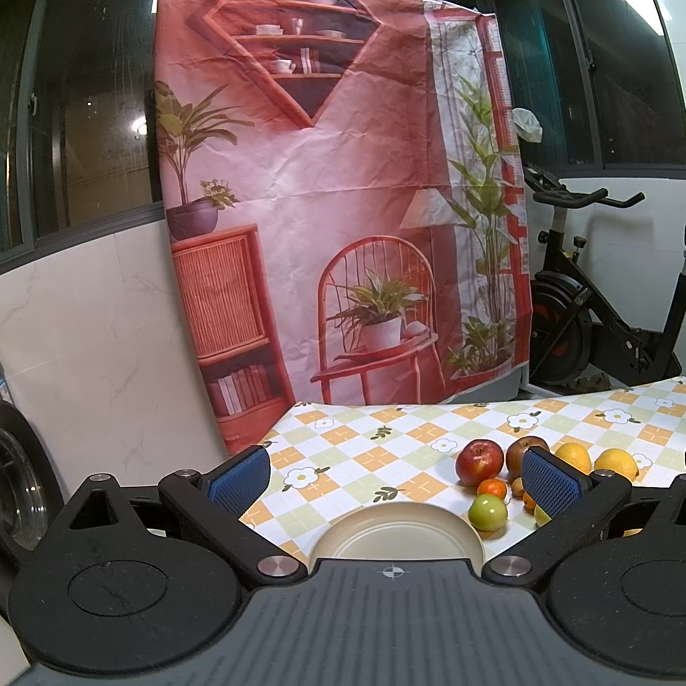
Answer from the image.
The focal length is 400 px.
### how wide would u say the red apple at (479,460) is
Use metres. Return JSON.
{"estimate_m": 0.069}

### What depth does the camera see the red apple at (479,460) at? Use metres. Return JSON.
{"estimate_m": 0.504}

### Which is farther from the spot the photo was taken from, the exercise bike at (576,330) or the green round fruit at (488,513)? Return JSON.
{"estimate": "exercise bike"}

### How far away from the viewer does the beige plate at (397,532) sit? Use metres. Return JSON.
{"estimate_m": 0.457}

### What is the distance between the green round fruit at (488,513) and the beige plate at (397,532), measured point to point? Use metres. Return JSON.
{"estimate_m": 0.115}

